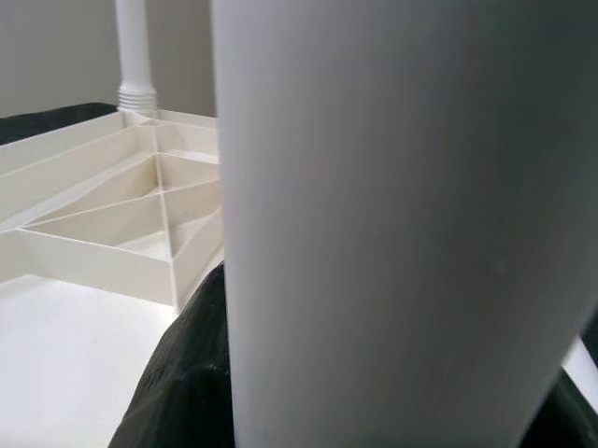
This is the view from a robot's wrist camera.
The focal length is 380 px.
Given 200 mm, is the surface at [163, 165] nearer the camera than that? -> No
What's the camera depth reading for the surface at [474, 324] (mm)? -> 56 mm from the camera.
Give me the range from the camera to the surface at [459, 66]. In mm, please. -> That's 43 mm.
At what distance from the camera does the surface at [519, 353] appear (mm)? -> Looks like 60 mm.
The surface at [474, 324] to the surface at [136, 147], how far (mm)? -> Somewhere around 418 mm.
